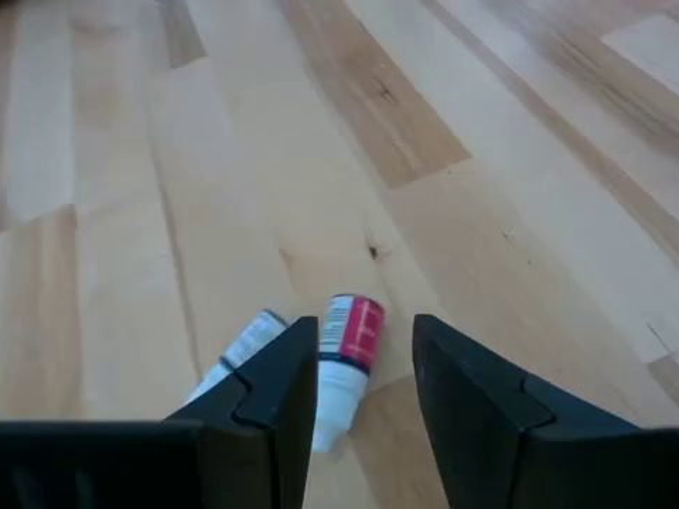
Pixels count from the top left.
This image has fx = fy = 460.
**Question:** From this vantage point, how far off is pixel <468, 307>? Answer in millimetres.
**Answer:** 158mm.

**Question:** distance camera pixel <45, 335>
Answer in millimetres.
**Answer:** 183mm.

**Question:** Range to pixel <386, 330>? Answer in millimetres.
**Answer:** 159mm.

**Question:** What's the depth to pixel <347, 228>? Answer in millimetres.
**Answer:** 186mm.

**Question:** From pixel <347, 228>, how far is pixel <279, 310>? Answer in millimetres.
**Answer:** 43mm.

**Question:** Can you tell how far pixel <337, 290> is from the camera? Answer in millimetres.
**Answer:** 171mm.

